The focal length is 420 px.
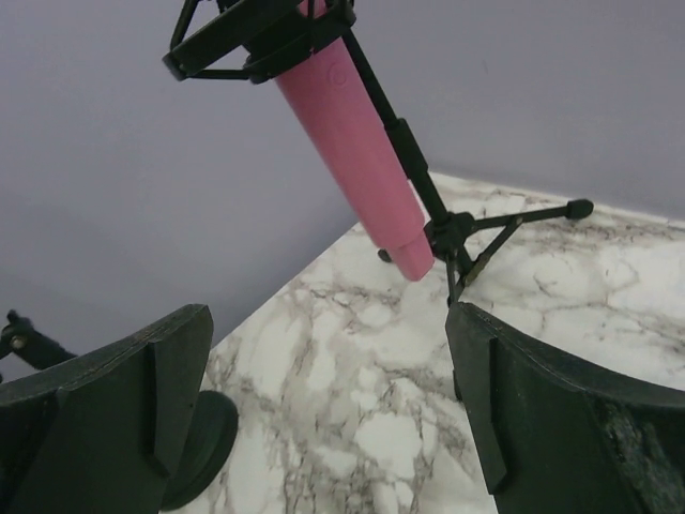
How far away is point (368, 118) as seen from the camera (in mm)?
187

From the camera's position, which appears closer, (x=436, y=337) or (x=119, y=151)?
(x=436, y=337)

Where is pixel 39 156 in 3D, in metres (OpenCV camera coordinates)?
(-0.303, -0.101, 0.411)

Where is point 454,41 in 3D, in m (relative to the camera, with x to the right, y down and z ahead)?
(0.095, -0.189, 0.362)

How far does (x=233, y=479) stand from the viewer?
34.3 cm

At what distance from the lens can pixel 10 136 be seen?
15.60 inches

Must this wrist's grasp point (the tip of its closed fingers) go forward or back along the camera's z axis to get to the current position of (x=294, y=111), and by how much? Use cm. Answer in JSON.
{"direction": "forward", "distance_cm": 3.7}

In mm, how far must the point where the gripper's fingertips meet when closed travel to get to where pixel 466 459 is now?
173

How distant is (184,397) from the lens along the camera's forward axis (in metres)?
0.124

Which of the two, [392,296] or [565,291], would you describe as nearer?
[565,291]

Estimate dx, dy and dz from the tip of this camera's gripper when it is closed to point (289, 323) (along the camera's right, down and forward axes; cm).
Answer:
(-5.5, 5.1, 30.9)

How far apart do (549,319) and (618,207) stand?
0.122m

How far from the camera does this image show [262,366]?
1.404ft

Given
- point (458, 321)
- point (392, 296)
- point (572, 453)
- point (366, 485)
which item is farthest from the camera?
point (392, 296)

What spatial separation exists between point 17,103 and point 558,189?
0.512 m

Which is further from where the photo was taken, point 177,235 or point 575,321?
point 177,235

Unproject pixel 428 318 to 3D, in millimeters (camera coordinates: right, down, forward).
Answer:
(71, 51, 360)

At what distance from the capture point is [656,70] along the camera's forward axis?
0.819 feet

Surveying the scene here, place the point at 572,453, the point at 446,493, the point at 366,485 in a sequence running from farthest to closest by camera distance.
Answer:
the point at 366,485 → the point at 446,493 → the point at 572,453

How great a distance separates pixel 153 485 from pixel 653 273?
31.8cm

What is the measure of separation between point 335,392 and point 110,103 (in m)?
0.363

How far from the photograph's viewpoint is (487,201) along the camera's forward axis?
43.3cm

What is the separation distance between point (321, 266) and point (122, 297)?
23.4cm

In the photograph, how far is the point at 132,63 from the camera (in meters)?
0.423

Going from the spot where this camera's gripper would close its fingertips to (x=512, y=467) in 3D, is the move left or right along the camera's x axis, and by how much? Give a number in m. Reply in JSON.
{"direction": "right", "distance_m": 0.044}

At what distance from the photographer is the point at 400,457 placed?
11.15 inches

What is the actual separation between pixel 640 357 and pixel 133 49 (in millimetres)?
505
